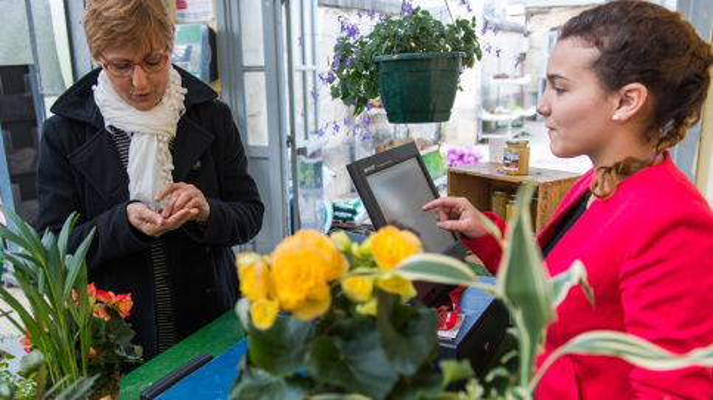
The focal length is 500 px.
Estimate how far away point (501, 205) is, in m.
2.03
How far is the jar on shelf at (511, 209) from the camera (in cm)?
192.6
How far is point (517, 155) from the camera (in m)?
1.93
